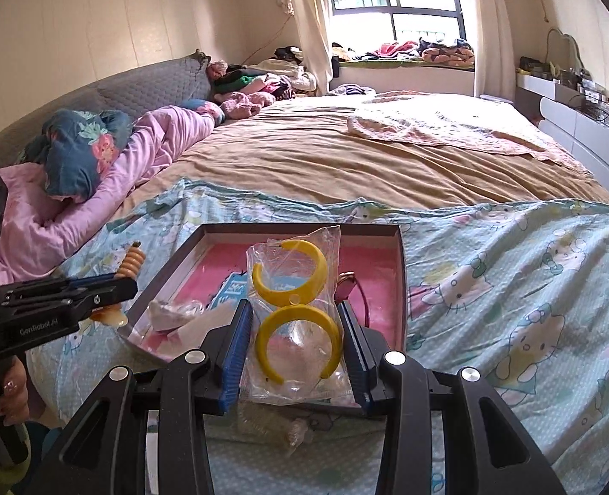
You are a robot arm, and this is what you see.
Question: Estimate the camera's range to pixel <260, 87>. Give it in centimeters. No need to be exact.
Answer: 169 cm from the camera.

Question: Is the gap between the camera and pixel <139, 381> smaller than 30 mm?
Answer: no

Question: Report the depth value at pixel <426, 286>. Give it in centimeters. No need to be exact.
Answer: Pixel <426, 286> sits about 27 cm away.

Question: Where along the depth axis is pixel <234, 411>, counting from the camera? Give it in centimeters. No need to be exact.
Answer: Its depth is about 20 cm.

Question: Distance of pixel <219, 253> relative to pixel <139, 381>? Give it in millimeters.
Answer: About 337 mm.

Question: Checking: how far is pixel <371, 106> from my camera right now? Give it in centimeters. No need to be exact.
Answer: Close to 105 cm.

